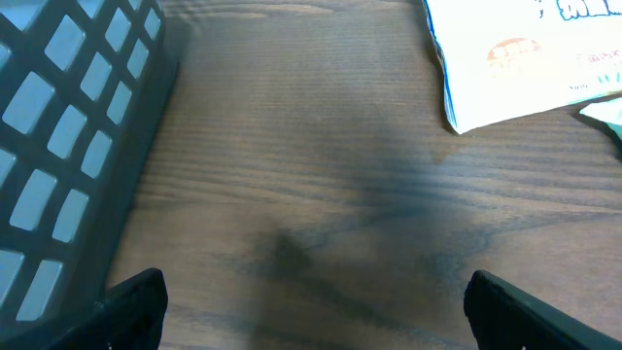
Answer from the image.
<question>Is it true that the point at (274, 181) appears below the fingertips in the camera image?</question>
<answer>No.</answer>
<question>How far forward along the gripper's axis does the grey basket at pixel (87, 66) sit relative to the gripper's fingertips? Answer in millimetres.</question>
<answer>Roughly 97 millimetres ahead of the tips.</answer>
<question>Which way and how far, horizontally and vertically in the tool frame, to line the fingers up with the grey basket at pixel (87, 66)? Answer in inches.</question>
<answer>Shift 4.5 inches left and 2.0 inches up.</answer>
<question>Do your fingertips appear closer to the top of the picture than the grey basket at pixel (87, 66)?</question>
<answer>No.</answer>
